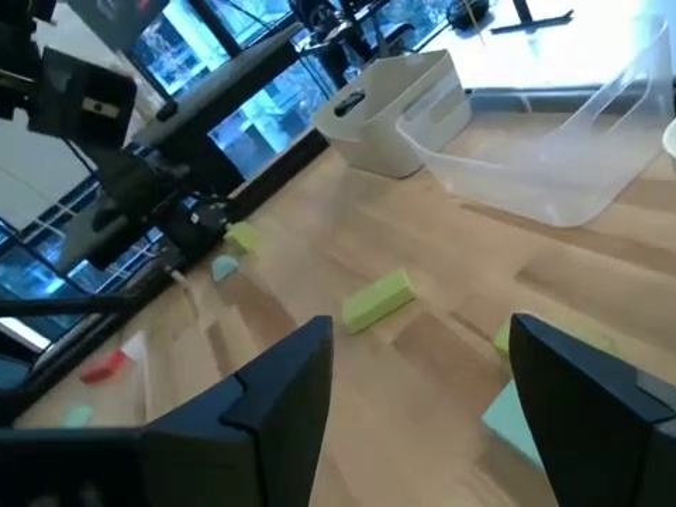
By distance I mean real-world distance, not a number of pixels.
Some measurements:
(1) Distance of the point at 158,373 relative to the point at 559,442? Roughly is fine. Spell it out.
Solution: Fifty-three centimetres.
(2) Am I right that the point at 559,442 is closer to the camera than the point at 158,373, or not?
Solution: Yes.
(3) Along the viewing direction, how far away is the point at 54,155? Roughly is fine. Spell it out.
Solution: Two hundred sixty-nine centimetres.
